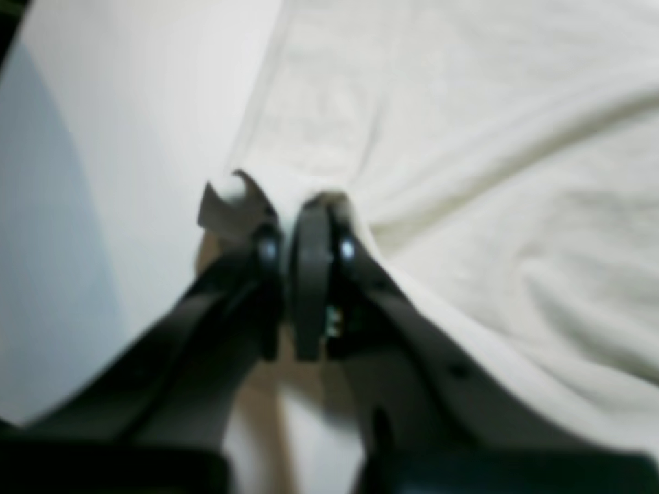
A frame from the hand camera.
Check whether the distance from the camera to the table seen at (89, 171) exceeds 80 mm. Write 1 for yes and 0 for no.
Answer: 1
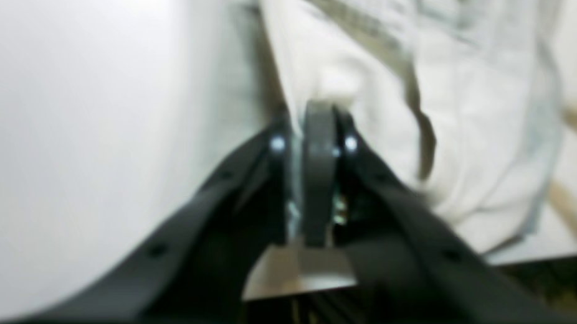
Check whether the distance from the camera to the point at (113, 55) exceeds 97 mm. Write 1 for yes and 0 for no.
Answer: 1
